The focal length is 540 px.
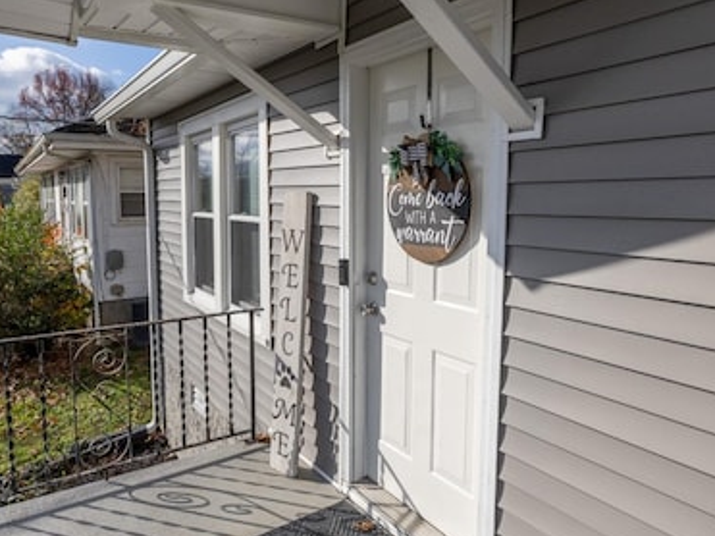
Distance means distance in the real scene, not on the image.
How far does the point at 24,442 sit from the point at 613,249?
16.8 feet

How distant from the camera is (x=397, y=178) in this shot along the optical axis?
2353 mm

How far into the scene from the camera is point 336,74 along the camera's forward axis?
2684mm

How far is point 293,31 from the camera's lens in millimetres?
2557

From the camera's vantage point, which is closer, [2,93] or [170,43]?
[170,43]

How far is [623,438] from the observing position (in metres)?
1.55

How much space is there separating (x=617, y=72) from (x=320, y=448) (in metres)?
2.32

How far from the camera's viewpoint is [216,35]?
2673 millimetres

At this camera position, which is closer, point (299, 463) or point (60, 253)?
point (299, 463)

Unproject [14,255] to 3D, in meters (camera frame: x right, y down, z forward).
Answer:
(-4.30, -0.16, 6.62)

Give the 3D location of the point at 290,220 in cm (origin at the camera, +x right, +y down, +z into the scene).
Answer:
(-38, -27, 299)

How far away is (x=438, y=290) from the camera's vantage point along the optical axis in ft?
7.62

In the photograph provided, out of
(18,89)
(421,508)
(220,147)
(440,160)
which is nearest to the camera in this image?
(440,160)

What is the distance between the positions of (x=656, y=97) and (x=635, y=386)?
764mm

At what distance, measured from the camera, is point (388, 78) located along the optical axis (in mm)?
2512

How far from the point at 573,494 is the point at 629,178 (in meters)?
0.95

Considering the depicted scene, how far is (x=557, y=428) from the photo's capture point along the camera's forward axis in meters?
1.72

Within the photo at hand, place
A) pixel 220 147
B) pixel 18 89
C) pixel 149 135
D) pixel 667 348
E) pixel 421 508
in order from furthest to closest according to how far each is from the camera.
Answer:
pixel 18 89
pixel 149 135
pixel 220 147
pixel 421 508
pixel 667 348

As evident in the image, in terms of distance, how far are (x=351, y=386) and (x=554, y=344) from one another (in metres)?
1.26

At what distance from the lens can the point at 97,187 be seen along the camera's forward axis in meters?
7.81

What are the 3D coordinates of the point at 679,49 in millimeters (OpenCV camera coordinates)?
(792, -543, 1361)

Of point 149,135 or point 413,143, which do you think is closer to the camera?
point 413,143

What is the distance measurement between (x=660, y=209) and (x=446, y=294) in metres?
0.99
